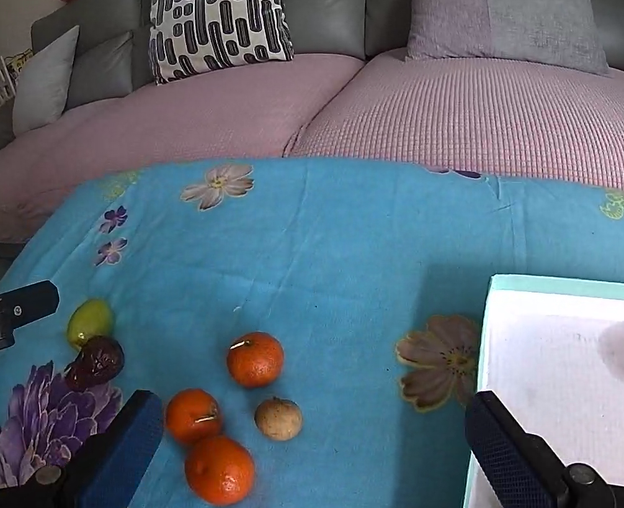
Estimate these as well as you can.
Which is the more faraway one, the tangerines at (219, 469) or pixel (490, 385)? Use a full sentence.
Comparing the tangerines at (219, 469) with pixel (490, 385), the object at greater depth is pixel (490, 385).
What's the distance to pixel (209, 292) from the camera position in cm? Use a full sentence.
Looking through the camera, pixel (209, 292) is about 29.8 centimeters away.
For this image, is the camera closer to pixel (324, 482) or not, when compared with pixel (159, 115)?
yes
Work out how far pixel (400, 79) is from the camera's viewpoint. Give it in cm. Use a full sentence.
Pixel (400, 79) lies at roughly 56.1 centimeters from the camera.
Check if pixel (90, 74) is closer to camera than pixel (255, 173).
no
So how far is pixel (209, 292) from the tangerines at (219, 469) in cm? Use a full sentence.
The Euclidean distance from pixel (209, 292) to the tangerines at (219, 469) measures 15.6 centimeters.
Could you tell me how far apart pixel (90, 74) and pixel (490, 385) really are in cm? Use a full sentence.
Measured in 3D, the distance from pixel (90, 74) to pixel (490, 385) is 147.3 centimeters.
